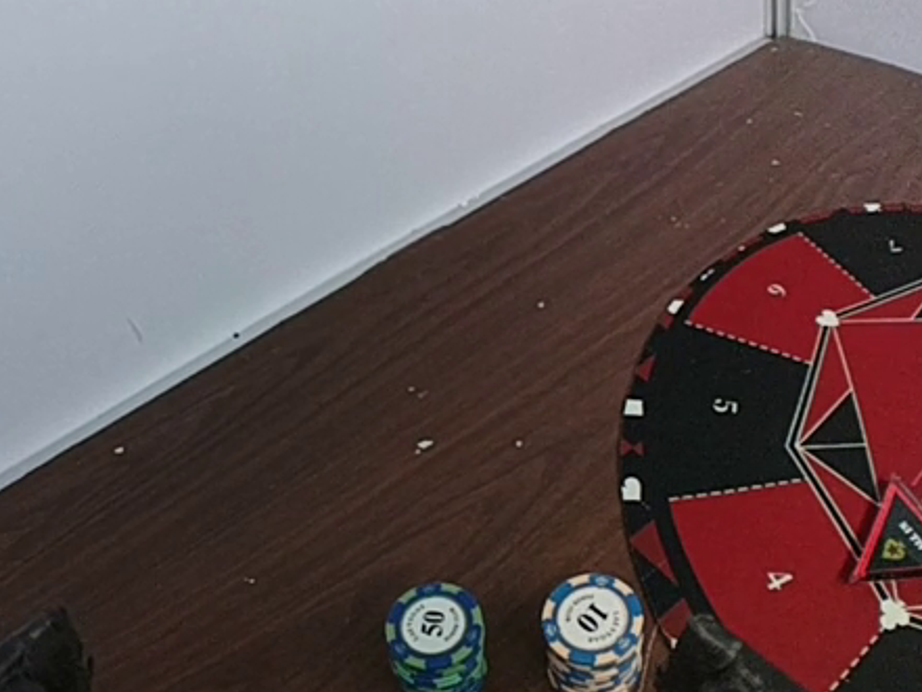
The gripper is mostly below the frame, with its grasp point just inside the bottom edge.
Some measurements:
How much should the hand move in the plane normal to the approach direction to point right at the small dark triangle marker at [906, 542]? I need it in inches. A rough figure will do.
Shift 10 inches to the right and 5 inches down.

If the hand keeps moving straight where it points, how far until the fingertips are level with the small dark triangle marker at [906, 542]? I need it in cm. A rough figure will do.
About 13 centimeters.

